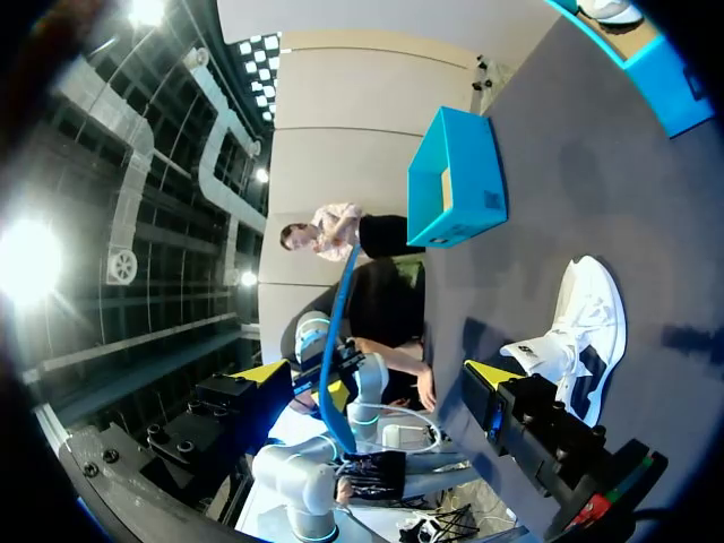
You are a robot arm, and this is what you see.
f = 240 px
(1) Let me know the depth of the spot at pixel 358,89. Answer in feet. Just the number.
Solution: 5.2
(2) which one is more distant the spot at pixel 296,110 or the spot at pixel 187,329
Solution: spot at pixel 187,329
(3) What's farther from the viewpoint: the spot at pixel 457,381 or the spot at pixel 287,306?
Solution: spot at pixel 287,306
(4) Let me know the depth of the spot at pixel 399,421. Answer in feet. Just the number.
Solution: 5.6
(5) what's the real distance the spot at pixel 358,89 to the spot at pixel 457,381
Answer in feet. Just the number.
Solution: 7.2
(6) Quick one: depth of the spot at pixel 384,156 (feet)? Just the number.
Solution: 6.3
